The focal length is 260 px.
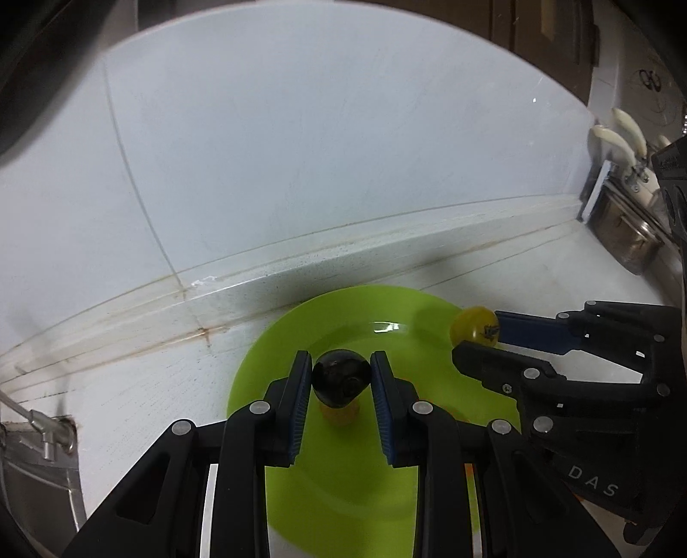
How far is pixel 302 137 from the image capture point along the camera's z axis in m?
0.152

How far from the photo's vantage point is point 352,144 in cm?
16.8

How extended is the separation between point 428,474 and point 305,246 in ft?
0.630

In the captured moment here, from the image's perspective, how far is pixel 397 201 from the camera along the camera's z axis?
0.223 meters

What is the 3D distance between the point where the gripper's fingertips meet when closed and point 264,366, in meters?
0.077

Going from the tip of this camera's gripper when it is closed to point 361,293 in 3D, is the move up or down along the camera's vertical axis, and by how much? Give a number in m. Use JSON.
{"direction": "up", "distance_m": 0.032}

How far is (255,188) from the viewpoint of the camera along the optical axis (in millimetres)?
165

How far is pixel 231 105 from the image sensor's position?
118mm

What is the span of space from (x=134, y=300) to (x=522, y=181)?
45.4cm

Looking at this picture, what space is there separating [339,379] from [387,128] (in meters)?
0.173

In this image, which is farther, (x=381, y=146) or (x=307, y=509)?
(x=381, y=146)

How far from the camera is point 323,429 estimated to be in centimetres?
16.2

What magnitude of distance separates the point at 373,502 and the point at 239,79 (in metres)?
0.269

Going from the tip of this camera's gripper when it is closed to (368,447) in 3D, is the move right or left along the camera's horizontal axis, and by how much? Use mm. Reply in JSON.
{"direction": "right", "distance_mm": 19}

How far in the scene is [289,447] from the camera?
0.211ft

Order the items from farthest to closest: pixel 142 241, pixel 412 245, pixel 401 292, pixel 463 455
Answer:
1. pixel 412 245
2. pixel 401 292
3. pixel 142 241
4. pixel 463 455

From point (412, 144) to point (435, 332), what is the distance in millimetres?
155

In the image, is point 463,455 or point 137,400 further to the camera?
point 137,400

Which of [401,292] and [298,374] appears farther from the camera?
[401,292]

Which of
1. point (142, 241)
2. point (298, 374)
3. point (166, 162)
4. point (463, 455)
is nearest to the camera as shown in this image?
point (463, 455)

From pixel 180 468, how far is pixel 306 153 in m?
0.181

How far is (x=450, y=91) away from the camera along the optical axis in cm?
15.4

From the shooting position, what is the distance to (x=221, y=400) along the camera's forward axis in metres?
0.179

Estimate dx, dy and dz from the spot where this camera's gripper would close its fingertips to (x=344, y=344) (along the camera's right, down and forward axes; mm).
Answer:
(4, 8, 77)

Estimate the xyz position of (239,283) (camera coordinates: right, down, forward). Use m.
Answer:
(-0.082, -0.006, 0.204)

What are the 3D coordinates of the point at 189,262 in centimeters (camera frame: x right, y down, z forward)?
(-11.9, -2.3, 18.2)

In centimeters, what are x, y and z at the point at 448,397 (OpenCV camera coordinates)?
(8.1, 8.0, 17.5)
